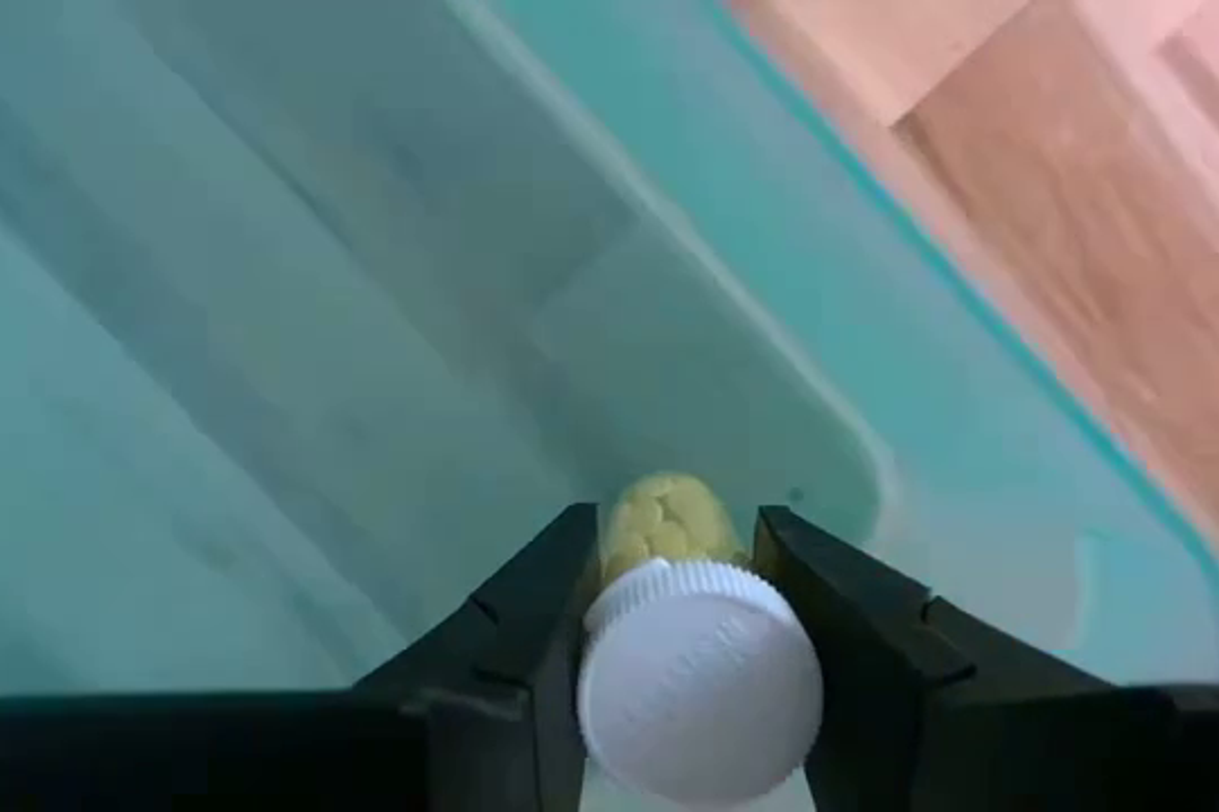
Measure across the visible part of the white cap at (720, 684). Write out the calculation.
True span ≈ 2.6 cm
Opposite edges: (581, 679), (820, 688)
Apparent span = √((820 - 581)² + (688 - 679)²) = 239 px
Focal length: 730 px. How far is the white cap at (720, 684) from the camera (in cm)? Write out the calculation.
Depth = focal length · true span / apparent span = 730 · 2.6 / 239 = 7.9 cm
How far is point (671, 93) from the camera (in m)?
0.135
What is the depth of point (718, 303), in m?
0.139
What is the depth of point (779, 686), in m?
0.078
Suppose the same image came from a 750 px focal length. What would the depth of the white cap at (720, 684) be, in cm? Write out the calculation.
Depth = focal length · true span / apparent span = 750 · 2.6 / 239 = 8.2 cm
